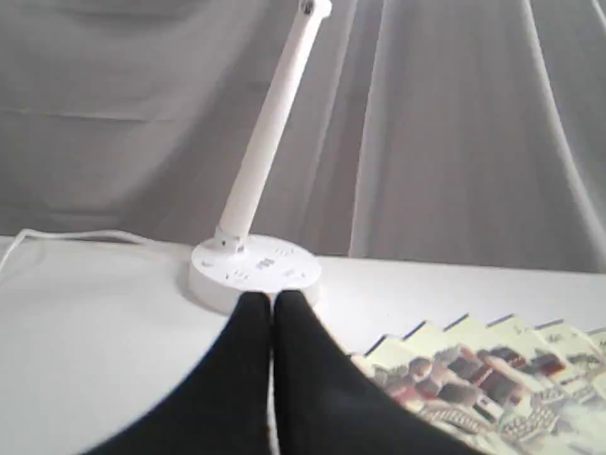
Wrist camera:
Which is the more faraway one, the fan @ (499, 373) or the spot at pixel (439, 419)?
the fan @ (499, 373)
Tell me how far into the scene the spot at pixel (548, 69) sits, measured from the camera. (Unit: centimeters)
145.7 cm.
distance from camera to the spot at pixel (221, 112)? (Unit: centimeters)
About 134.9 cm from the camera.
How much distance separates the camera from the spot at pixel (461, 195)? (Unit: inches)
It's roughly 60.3 in from the lens.
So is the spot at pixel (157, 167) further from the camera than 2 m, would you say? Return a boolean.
false
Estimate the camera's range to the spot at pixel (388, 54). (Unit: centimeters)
I'd say 138.6 cm.
